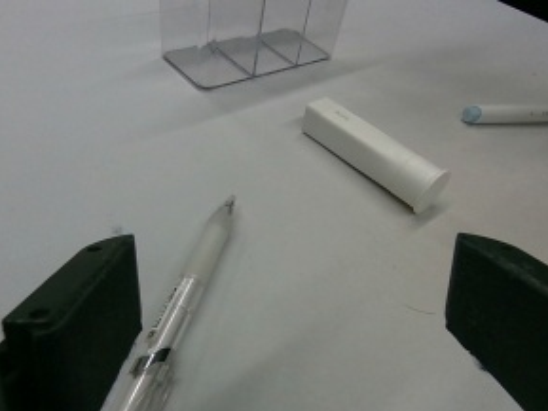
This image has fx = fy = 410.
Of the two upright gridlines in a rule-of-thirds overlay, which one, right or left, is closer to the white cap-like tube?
right
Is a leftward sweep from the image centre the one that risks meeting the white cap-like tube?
no
